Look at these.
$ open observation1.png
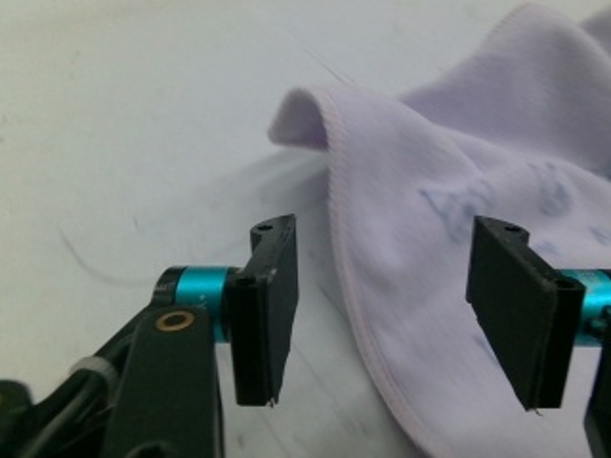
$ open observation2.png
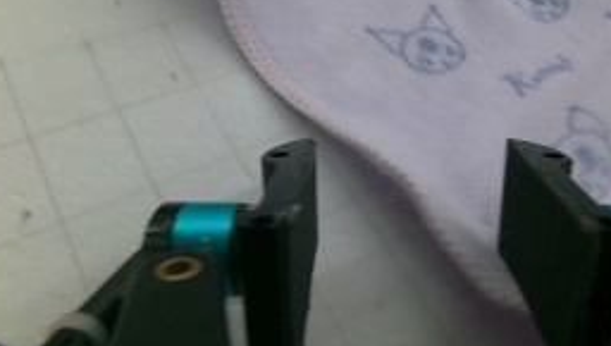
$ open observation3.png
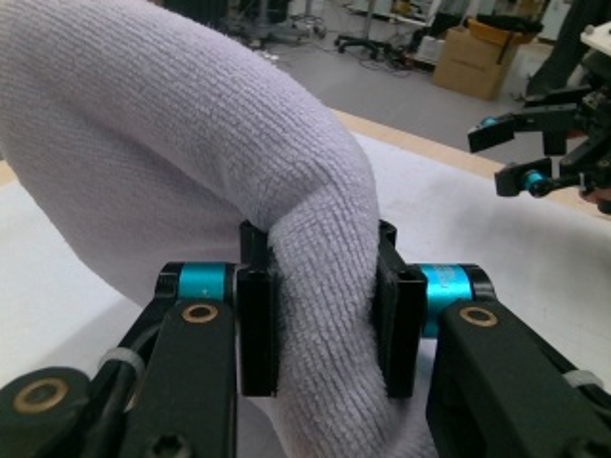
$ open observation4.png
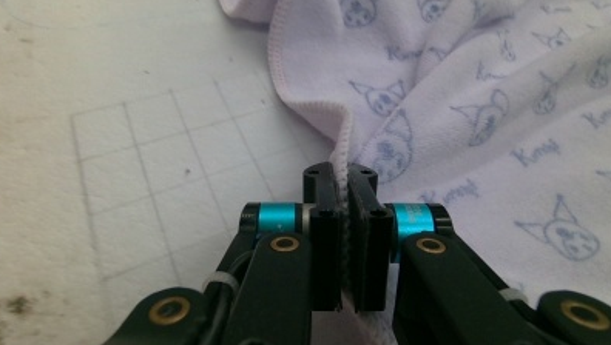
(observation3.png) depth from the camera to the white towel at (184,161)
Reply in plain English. The camera is separated from the white towel at (184,161) by 90 mm.
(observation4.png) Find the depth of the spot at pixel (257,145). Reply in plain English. Looking through the camera, the spot at pixel (257,145) is about 137 mm away.
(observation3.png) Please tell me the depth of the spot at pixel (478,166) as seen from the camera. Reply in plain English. From the look of it, the spot at pixel (478,166) is 544 mm from the camera.
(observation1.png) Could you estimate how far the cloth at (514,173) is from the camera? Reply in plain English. The image puts the cloth at (514,173) at a depth of 171 mm.
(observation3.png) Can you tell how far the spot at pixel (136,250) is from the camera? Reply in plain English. From the lens, the spot at pixel (136,250) is about 127 mm away.
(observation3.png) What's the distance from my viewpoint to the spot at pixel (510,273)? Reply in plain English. The distance from the camera to the spot at pixel (510,273) is 358 mm.
